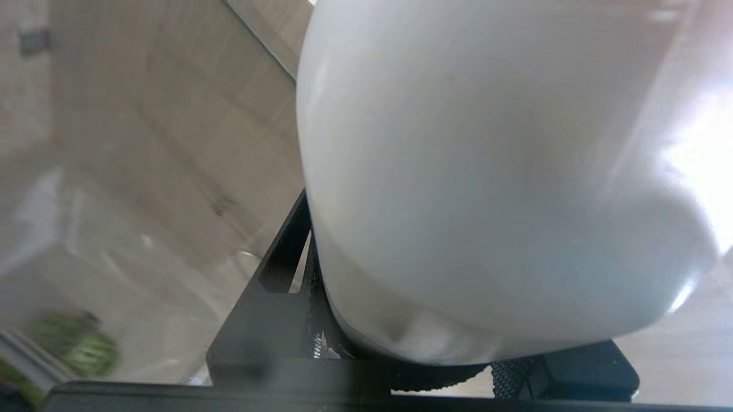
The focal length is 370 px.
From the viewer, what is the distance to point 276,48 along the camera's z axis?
61.2 centimetres

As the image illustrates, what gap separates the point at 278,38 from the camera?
60.2 centimetres

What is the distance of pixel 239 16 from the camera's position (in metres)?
0.604
